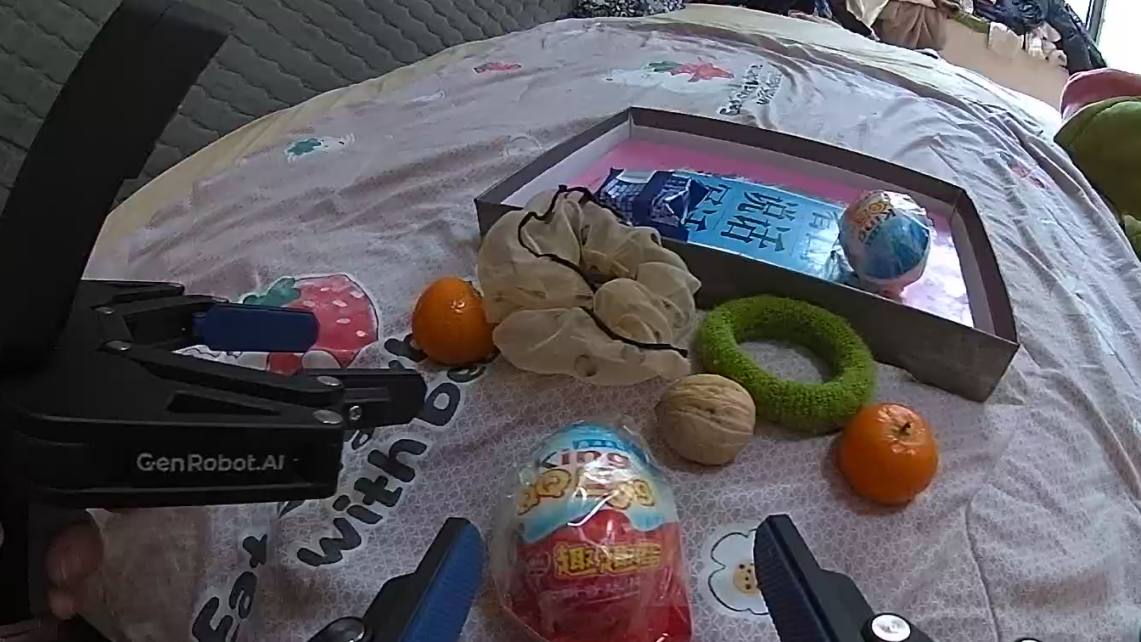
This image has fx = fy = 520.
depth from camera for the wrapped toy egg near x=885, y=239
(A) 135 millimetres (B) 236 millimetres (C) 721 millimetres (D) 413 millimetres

(B)

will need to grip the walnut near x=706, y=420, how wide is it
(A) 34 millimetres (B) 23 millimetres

(A)

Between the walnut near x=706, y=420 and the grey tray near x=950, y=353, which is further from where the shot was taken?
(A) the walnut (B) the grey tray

(B)

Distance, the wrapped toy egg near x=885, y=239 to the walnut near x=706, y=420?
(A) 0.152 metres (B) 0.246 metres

(A)

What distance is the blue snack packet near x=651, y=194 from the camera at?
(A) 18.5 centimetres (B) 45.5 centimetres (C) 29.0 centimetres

(C)

